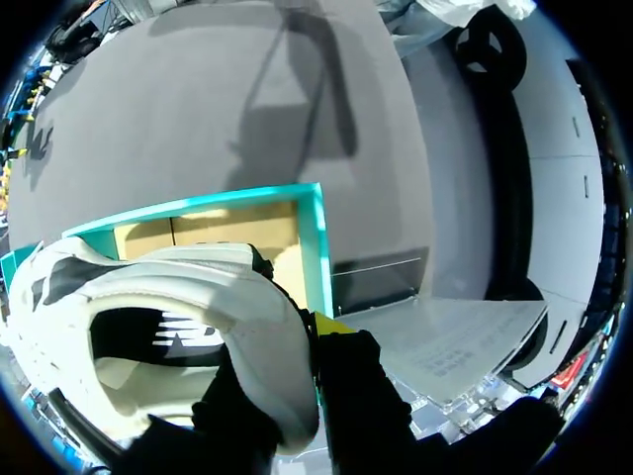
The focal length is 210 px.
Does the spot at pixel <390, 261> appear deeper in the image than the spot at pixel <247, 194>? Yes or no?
yes
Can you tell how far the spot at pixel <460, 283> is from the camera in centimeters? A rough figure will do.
approximately 141 cm
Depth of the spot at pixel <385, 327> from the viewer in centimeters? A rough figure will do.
approximately 26 cm
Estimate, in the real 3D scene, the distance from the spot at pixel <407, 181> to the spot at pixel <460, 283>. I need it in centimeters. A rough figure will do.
approximately 160 cm
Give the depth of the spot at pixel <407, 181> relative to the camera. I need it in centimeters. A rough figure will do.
approximately 36 cm
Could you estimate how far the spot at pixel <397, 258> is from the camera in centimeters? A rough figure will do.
approximately 38 cm
